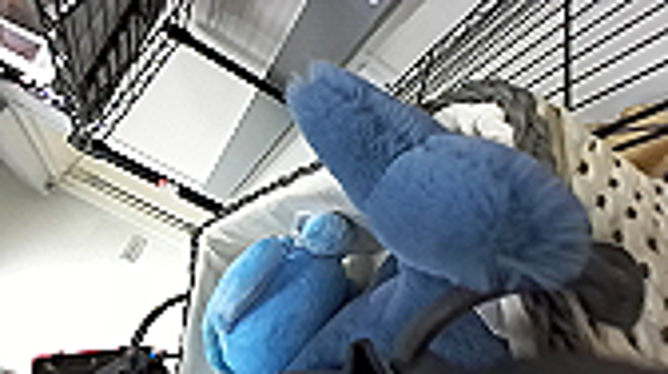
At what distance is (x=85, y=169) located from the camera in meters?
2.604

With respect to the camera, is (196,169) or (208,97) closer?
(208,97)

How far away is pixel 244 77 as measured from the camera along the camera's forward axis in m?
0.801

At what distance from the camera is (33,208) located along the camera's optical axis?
96.32 inches

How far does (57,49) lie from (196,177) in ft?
3.812

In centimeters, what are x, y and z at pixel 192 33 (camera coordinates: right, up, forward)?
(-32.1, 38.2, 84.4)

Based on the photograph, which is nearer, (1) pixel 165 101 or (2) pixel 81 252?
(1) pixel 165 101

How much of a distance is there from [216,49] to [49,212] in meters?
2.411

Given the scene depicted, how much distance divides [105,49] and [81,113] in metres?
0.115

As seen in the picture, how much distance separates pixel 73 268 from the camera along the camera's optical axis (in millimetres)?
2449

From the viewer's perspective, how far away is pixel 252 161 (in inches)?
48.38

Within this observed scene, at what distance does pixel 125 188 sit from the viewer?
8.788 feet

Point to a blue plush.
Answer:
(447,200)

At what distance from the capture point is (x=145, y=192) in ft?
8.944

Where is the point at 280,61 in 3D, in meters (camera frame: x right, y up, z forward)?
(-0.098, 0.287, 0.774)

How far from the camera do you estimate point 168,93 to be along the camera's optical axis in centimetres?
106.1

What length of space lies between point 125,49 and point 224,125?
1.703 feet

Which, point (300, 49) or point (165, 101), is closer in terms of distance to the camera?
point (300, 49)
